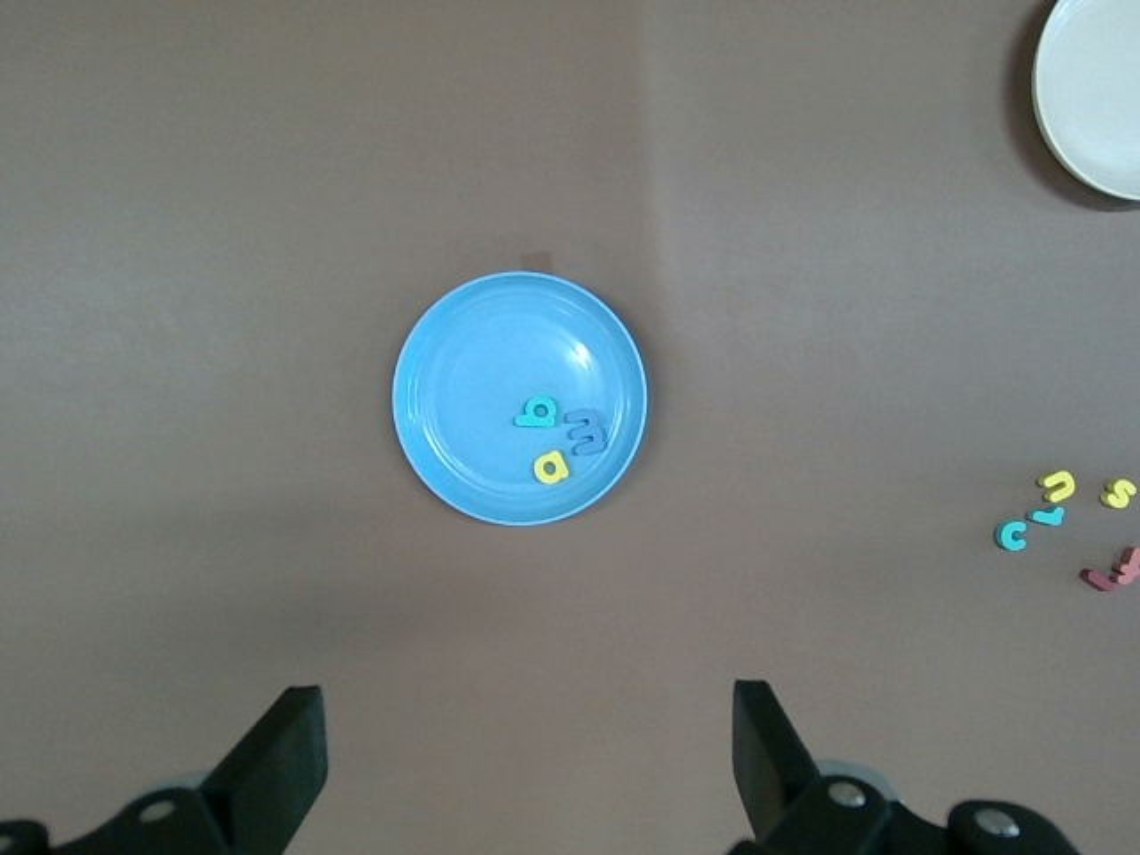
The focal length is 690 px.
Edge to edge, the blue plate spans 20 cm.
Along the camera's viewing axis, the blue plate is 55 cm out.
